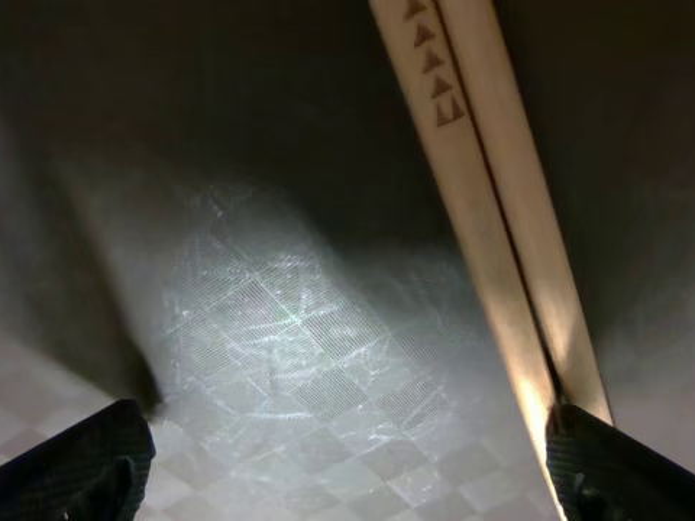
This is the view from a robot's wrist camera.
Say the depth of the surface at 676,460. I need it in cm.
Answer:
11.4 cm
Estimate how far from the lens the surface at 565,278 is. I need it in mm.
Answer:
87 mm
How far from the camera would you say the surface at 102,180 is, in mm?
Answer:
76 mm
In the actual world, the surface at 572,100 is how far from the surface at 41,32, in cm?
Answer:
7.9 cm
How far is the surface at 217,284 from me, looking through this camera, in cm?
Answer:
8.6 cm
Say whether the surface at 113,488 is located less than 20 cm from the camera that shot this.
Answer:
Yes
